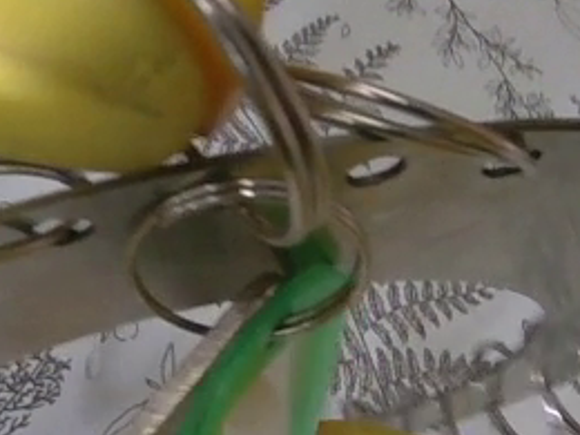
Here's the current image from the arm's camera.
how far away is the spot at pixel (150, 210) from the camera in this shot 0.084 meters
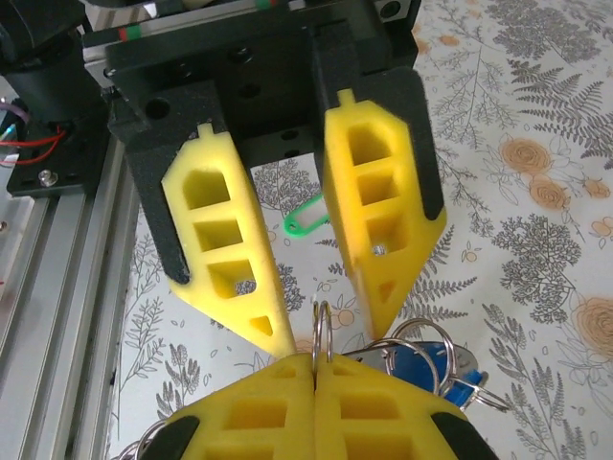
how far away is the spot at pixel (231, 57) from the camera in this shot 0.098 meters
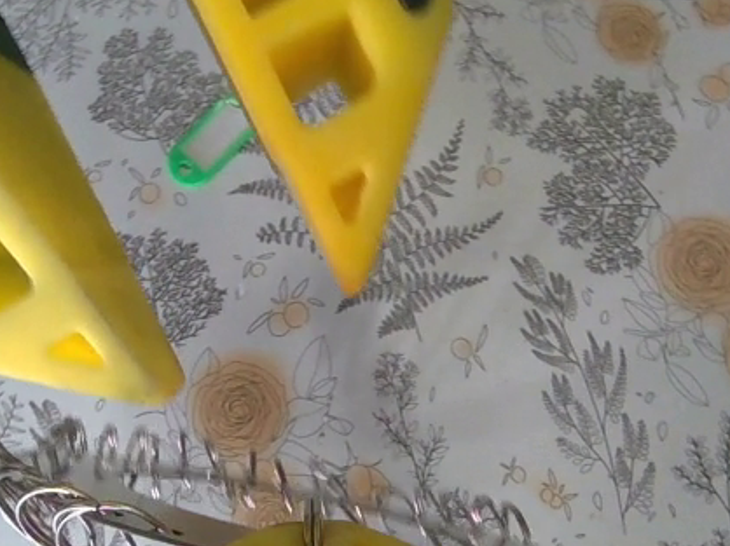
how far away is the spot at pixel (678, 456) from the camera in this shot 0.266 meters
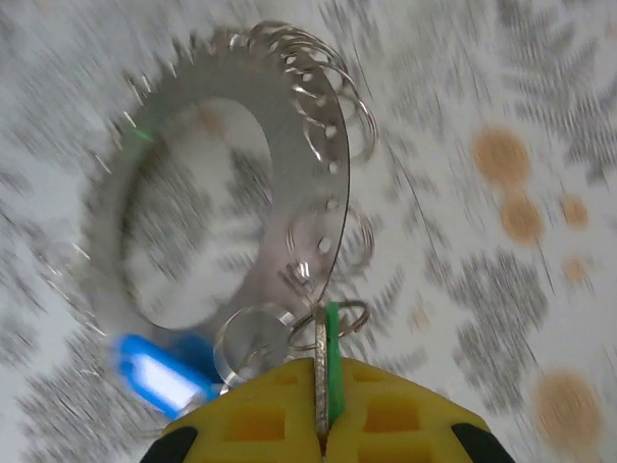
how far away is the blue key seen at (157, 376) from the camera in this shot 0.128 meters
